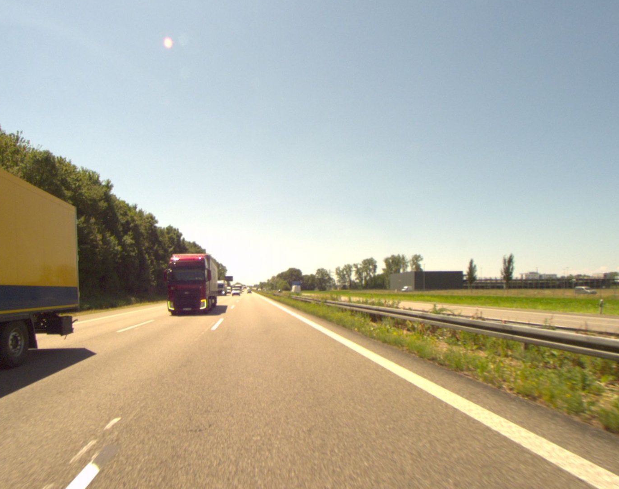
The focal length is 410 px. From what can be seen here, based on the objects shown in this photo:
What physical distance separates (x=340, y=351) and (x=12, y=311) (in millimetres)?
7532

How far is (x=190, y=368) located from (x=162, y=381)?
1233 mm

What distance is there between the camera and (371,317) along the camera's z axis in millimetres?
17754

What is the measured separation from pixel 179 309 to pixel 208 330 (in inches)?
373

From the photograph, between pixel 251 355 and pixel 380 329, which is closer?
pixel 251 355

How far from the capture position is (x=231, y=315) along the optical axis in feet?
78.0

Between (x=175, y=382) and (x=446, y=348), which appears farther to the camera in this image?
(x=446, y=348)

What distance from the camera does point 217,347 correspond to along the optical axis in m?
11.0

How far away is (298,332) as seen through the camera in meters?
14.4

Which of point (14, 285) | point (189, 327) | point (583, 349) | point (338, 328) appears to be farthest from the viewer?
point (189, 327)

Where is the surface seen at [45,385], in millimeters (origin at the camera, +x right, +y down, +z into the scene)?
(-4758, 2508, 6444)

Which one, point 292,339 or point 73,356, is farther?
point 292,339

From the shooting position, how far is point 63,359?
9.02 metres

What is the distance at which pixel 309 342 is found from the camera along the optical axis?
11.8 m

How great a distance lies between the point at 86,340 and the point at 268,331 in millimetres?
6527

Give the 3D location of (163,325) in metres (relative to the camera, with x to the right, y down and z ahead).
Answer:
(-6.88, 3.75, 17.94)

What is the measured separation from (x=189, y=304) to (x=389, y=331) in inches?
586

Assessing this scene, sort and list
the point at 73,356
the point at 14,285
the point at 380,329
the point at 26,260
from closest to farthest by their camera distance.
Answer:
the point at 14,285 < the point at 26,260 < the point at 73,356 < the point at 380,329

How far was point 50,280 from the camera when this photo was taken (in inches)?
352

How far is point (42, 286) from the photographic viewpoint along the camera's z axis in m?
8.53

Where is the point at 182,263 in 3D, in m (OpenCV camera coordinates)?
(-8.07, 1.18, 24.80)

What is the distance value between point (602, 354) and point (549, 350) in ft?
3.72

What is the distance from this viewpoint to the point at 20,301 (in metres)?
7.55
